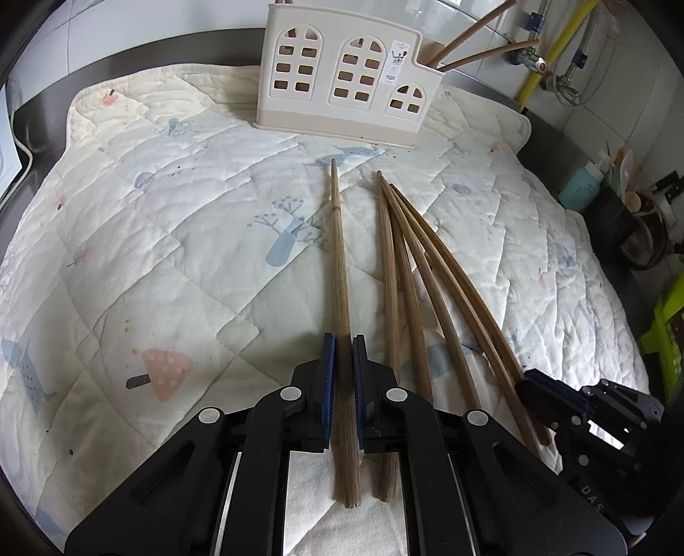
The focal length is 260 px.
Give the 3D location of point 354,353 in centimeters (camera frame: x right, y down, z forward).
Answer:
(0.4, 3.2, 10.8)

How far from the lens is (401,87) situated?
218 millimetres

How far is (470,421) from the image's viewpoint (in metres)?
0.063

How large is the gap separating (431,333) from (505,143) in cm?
46.5

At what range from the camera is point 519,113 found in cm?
34.9

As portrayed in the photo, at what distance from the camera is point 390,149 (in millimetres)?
268

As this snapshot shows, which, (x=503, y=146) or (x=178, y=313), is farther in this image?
(x=503, y=146)

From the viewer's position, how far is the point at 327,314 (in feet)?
0.440

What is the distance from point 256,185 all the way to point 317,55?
0.145m

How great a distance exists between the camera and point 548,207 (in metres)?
0.313

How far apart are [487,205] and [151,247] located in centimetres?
30.4

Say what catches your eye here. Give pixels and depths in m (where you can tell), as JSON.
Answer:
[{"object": "teal bottle", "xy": [581, 188]}, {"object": "quilted mat", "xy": [128, 223], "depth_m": 0.136}, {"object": "cream utensil holder", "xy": [342, 81], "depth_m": 0.207}]

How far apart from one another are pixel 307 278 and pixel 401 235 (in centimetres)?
7.4

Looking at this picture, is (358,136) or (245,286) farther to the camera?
(358,136)

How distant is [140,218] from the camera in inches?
5.52

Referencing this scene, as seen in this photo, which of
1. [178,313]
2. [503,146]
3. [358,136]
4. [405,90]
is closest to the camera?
[178,313]

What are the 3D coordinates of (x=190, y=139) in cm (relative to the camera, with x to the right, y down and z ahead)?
(-15.6, -13.8, 20.7)

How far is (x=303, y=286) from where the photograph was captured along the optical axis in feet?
0.462
